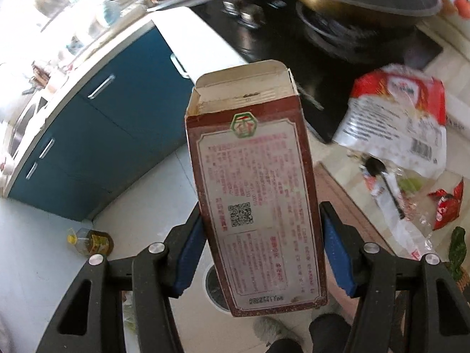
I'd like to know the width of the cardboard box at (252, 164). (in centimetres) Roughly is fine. 6
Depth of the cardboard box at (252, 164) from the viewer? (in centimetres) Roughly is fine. 10
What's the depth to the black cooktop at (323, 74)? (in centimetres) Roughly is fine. 38
